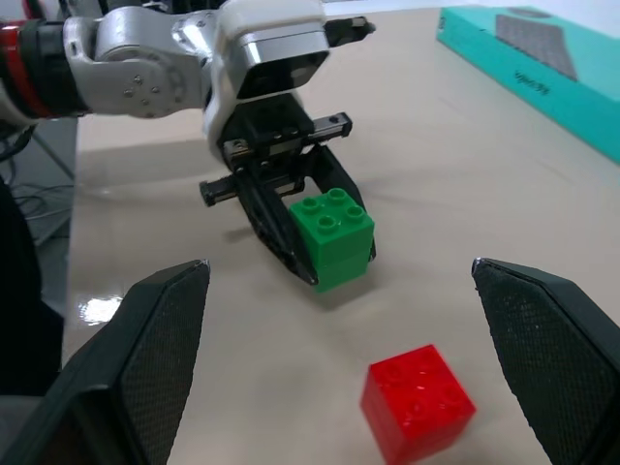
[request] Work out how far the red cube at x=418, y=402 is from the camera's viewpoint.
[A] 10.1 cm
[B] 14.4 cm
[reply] B
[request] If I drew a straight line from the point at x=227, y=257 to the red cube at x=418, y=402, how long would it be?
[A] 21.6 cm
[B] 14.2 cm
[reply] B
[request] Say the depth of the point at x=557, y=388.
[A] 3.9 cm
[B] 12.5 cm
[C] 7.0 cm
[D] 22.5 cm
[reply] C
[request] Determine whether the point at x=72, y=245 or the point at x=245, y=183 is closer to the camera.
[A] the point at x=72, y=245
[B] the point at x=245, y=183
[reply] B
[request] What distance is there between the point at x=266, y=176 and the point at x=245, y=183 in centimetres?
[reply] 1.8 cm
